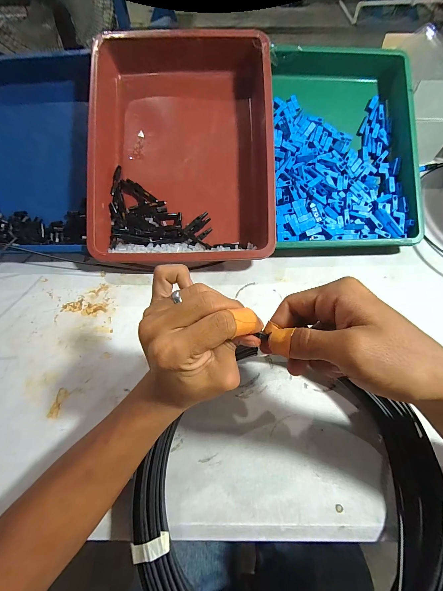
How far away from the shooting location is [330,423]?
0.930 feet

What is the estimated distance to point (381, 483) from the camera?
255 millimetres

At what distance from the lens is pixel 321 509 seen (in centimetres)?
24.5

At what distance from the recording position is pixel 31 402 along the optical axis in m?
0.296

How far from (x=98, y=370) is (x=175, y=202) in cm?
27.5

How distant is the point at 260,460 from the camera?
0.266 meters

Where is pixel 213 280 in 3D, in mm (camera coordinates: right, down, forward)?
(-12, -22, 376)

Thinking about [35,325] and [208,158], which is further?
[208,158]

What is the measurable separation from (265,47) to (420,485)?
57.5 centimetres

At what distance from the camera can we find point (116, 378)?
1.036ft

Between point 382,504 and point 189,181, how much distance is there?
48.0cm

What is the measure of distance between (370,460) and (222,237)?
34.0cm

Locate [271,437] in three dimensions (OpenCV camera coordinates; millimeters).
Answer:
(56, 159, 278)

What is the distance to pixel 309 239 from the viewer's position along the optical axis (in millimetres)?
380

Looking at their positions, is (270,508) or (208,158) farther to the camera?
(208,158)

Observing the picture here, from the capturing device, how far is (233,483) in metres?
0.255

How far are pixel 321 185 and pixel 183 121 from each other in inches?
9.97

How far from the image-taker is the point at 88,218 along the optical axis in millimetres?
359

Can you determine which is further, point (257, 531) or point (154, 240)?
point (154, 240)

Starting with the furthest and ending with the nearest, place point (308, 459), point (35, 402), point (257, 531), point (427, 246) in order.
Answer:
1. point (427, 246)
2. point (35, 402)
3. point (308, 459)
4. point (257, 531)

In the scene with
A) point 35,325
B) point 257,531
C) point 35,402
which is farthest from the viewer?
point 35,325

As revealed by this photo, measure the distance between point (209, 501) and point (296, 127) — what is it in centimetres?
52.4

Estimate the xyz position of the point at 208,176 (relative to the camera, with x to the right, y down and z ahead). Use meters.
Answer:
(-0.022, -0.196, 0.418)
